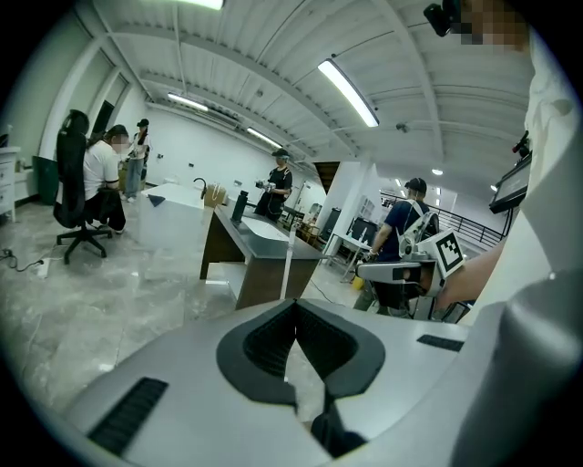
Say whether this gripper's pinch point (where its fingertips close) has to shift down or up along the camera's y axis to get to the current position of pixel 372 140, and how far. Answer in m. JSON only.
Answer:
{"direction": "up", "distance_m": 1.961}

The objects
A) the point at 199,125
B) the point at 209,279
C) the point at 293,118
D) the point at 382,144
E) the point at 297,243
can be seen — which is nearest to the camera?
the point at 297,243

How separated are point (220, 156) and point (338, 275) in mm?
4820

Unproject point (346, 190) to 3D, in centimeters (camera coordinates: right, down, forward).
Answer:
(146.2, -115.4, 349.6)

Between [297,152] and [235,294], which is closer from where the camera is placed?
[235,294]

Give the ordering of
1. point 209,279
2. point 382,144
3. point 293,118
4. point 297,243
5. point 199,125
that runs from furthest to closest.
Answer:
point 199,125, point 293,118, point 382,144, point 209,279, point 297,243

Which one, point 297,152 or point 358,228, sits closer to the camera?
point 358,228

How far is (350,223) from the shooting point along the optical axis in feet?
9.586

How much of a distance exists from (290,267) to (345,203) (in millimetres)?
2632

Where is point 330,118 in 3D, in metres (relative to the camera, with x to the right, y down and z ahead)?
(0.740, -2.250, 2.196)

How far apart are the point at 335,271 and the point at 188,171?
16.501ft

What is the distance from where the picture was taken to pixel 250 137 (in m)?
3.970

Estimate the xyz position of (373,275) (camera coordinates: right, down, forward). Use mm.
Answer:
(128, 69, 197)

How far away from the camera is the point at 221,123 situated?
3149 mm

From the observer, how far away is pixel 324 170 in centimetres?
448.2

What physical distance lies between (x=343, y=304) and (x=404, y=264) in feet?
5.986

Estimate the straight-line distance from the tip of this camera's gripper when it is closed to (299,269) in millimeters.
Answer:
640

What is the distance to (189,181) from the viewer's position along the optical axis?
3.629 m

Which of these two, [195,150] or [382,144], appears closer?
[382,144]

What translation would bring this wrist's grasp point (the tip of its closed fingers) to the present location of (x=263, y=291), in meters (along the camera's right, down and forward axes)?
(-0.144, 0.226, 0.512)

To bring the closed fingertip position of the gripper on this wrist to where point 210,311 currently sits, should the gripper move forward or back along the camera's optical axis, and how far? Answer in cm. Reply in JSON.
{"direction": "forward", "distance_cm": 77.1}

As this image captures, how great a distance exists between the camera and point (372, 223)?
2.641 meters

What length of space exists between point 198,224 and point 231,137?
3999 millimetres

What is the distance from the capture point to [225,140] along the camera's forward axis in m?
3.742

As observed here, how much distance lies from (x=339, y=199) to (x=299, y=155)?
7.799ft

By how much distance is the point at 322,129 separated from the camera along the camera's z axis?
271.4 cm

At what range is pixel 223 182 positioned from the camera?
166.36 inches
